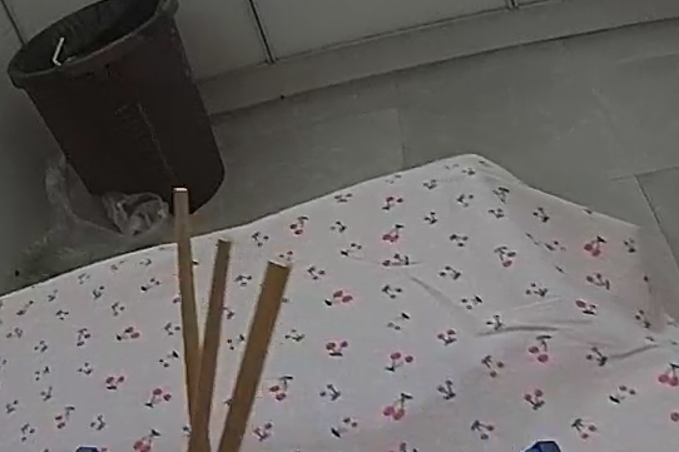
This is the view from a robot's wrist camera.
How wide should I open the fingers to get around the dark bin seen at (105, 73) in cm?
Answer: The estimated width of the dark bin seen at (105, 73) is 21.7 cm.
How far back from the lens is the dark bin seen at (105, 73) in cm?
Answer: The depth of the dark bin seen at (105, 73) is 95.5 cm.
